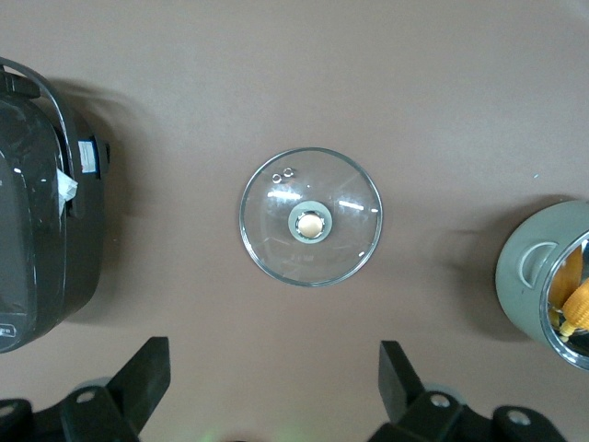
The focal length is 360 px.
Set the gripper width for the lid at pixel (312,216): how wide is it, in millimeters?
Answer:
239 millimeters
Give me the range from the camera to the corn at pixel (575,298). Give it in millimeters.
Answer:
560 millimeters
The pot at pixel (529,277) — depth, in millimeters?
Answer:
506 millimeters
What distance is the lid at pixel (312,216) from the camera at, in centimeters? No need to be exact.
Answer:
56 centimeters
